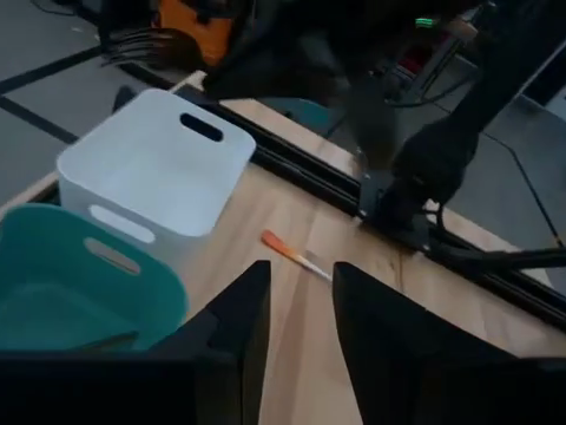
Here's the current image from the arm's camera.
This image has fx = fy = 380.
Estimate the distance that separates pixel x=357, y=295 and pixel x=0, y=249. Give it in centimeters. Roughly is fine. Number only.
28
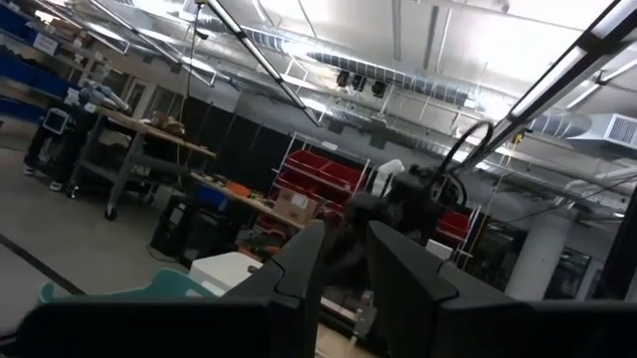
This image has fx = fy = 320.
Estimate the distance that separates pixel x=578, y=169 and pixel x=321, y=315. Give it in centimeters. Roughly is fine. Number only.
426
